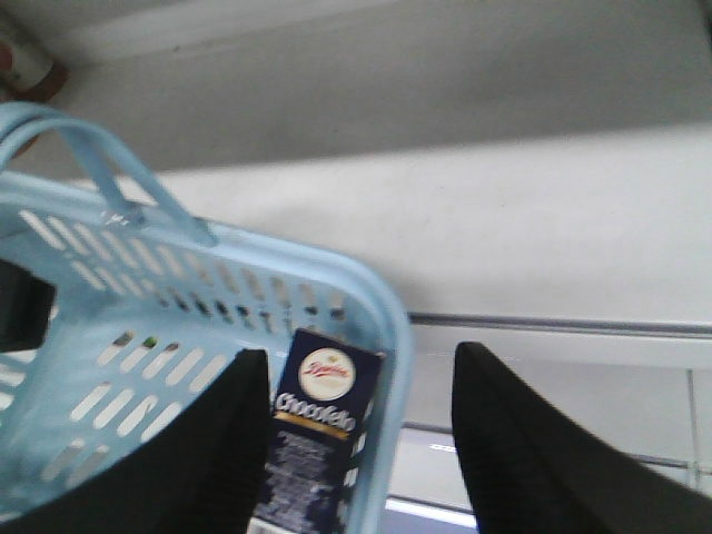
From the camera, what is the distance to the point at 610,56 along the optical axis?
0.407 metres

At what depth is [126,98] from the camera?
0.662 m

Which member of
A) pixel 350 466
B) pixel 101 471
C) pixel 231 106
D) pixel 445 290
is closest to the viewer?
pixel 101 471

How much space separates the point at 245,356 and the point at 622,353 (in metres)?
0.257

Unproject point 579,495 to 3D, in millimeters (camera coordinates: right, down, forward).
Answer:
(27, 30, 67)

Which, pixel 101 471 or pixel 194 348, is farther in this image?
pixel 194 348

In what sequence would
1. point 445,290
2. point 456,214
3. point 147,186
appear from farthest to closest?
point 456,214
point 445,290
point 147,186

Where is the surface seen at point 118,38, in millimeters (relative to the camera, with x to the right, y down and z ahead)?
(-301, -263, 695)

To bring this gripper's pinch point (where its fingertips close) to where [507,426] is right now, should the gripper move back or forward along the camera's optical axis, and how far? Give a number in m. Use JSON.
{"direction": "back", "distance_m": 0.031}

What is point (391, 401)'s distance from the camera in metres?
0.240

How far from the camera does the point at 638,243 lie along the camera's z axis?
0.317 meters

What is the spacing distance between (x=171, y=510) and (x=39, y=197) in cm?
31.2

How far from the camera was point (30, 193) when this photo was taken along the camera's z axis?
323 millimetres

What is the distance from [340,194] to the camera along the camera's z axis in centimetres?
43.0

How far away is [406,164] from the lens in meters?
0.422

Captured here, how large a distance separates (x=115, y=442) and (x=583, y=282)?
0.316 meters

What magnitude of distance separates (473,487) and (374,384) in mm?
134

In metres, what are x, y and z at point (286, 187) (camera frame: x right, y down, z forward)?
(-0.059, -0.050, 0.458)

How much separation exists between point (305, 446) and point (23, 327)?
0.114 m

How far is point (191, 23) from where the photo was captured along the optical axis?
633mm

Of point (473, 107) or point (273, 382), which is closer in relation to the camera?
point (273, 382)

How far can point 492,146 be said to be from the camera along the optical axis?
399 mm

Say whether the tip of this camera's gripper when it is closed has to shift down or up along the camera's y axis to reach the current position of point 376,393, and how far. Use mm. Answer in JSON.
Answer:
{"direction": "down", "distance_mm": 35}

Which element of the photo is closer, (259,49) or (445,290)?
(445,290)

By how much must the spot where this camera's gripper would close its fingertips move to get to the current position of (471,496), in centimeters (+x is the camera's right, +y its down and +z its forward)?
(2.2, 1.9, -1.1)

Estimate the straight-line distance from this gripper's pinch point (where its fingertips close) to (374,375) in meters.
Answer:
0.124

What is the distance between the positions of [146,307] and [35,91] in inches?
17.32
